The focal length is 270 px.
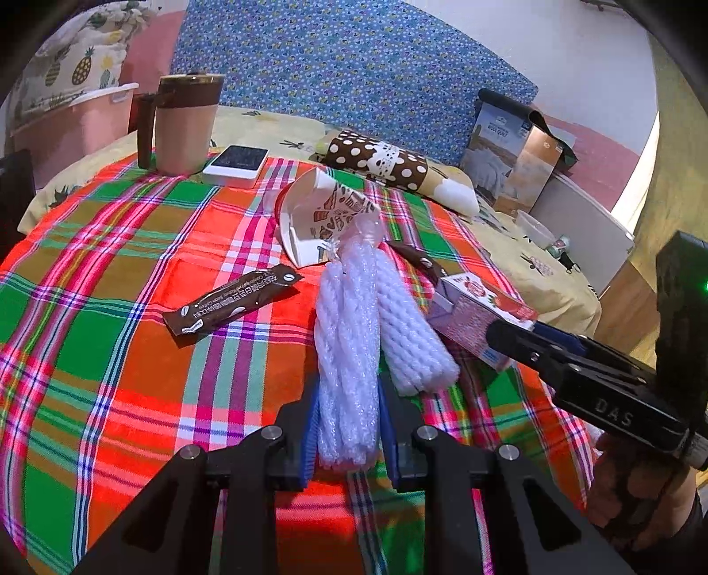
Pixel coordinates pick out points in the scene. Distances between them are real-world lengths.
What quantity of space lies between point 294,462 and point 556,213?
154.6 centimetres

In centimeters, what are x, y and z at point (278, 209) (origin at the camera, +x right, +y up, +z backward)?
(-5.9, 8.2, -20.6)

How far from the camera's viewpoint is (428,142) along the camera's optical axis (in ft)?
4.017

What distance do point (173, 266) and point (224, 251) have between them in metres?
0.042

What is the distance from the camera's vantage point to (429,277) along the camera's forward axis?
25.9 centimetres

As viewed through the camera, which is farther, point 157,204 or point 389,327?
point 157,204

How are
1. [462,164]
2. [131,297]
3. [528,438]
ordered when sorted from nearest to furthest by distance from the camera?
[131,297] < [528,438] < [462,164]

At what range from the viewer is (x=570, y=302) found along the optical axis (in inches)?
28.47

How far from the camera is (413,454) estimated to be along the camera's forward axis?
7.3 cm

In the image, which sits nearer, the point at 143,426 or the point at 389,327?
the point at 143,426

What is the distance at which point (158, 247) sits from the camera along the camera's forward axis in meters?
0.169

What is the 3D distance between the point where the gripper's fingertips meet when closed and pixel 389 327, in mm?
47

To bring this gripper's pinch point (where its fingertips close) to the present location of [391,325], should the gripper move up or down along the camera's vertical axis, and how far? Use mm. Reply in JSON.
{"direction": "up", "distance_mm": 26}

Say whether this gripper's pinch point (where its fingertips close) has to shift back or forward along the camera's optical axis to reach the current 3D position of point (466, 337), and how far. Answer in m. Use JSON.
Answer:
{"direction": "forward", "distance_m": 0.043}

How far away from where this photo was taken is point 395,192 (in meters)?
0.367

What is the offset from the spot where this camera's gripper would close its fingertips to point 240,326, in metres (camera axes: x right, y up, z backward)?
(-0.066, 0.025, -0.023)

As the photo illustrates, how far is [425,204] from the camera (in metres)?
0.396

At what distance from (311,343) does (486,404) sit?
13.4 cm

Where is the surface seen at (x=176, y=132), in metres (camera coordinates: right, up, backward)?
(-0.201, 0.206, -0.216)

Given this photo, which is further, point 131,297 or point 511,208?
point 511,208

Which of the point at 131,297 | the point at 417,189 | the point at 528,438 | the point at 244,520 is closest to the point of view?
the point at 244,520

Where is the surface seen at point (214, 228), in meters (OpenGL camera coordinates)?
(-0.116, 0.070, -0.204)

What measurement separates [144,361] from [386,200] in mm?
332

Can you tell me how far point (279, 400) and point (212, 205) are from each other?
201 millimetres

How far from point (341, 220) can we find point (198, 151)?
222 millimetres

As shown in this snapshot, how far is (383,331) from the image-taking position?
6.43 inches

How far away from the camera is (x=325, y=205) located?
0.205 metres
